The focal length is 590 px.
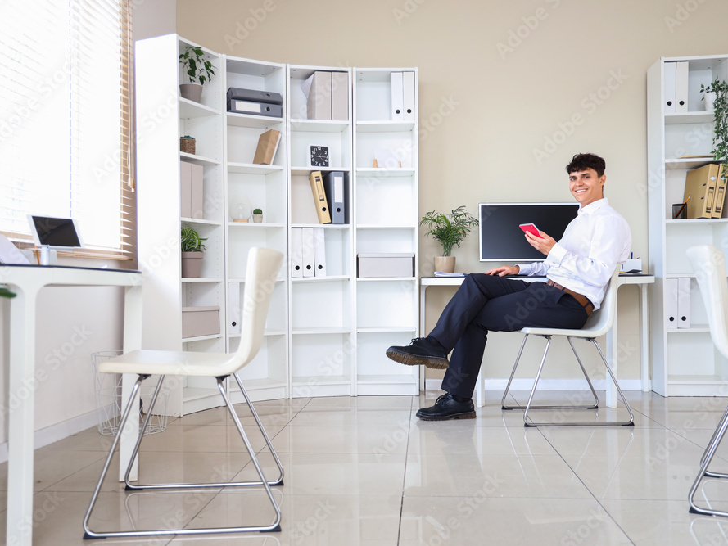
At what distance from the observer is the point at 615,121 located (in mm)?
3965

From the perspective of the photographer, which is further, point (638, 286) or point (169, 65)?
point (638, 286)

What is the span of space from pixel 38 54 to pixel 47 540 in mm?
2049

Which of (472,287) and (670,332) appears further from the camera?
(670,332)

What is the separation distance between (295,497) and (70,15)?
247cm

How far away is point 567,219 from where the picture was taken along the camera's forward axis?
150 inches

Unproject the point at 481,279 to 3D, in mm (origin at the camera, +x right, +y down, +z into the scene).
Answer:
(601, 34, 3035)

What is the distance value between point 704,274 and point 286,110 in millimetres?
2589

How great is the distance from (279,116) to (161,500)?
2.42 meters

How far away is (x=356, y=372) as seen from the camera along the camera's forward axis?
3797 millimetres

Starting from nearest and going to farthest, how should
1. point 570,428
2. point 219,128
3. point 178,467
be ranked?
point 178,467 < point 570,428 < point 219,128

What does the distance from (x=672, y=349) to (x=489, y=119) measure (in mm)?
1954

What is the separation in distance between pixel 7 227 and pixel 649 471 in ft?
8.62

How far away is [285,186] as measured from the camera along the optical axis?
3665 mm

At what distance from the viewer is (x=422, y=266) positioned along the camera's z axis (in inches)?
158

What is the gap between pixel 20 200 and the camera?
8.02 ft

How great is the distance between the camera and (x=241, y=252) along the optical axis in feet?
12.4

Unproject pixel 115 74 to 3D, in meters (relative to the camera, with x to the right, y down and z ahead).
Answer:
(-1.37, -1.09, 3.24)

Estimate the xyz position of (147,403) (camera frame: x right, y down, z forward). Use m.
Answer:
(-1.18, 0.71, 3.21)

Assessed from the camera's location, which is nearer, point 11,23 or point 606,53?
point 11,23

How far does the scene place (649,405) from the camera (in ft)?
11.2

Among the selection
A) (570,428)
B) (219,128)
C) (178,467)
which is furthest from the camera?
(219,128)

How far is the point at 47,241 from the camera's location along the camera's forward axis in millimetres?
2213
